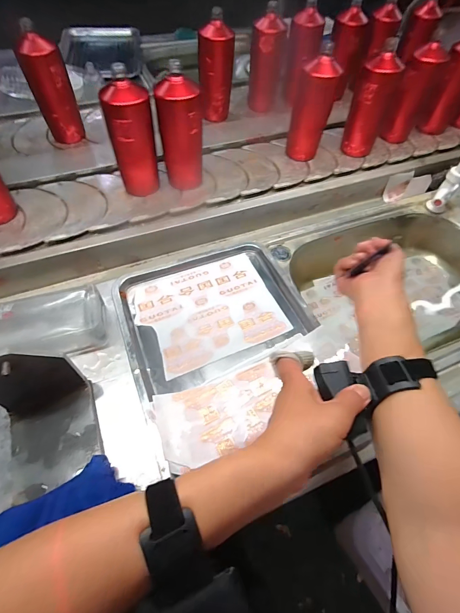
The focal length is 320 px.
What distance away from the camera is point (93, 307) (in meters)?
0.49

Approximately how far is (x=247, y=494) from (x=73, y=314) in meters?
0.37

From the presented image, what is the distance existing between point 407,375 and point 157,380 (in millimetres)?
312

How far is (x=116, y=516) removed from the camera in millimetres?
213

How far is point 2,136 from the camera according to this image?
745 mm

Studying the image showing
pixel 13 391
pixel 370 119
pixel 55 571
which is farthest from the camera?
pixel 370 119

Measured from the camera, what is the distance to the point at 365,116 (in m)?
0.72

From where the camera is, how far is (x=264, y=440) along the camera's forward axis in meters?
0.25

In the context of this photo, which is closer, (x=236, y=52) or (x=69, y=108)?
(x=69, y=108)

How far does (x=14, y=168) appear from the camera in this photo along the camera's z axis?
0.73m

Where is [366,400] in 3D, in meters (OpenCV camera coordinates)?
(0.125, 0.086, 0.293)

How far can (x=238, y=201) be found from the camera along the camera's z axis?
2.173ft

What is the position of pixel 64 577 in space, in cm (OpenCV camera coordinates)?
(-9.7, 15.8, 18.7)

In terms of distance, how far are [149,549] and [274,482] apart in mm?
91

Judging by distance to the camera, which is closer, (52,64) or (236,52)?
(52,64)

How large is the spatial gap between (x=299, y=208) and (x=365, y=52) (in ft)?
1.79

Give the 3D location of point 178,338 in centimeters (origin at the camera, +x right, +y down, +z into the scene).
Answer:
(-8.0, 5.0, 50.0)

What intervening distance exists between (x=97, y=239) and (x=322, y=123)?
0.53 metres

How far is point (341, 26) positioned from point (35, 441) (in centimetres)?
109.2

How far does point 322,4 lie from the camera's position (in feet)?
4.67

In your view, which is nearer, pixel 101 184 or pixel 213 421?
pixel 213 421

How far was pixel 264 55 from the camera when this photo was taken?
77.6 cm

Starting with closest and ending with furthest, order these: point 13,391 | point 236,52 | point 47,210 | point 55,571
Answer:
point 55,571 < point 13,391 < point 47,210 < point 236,52
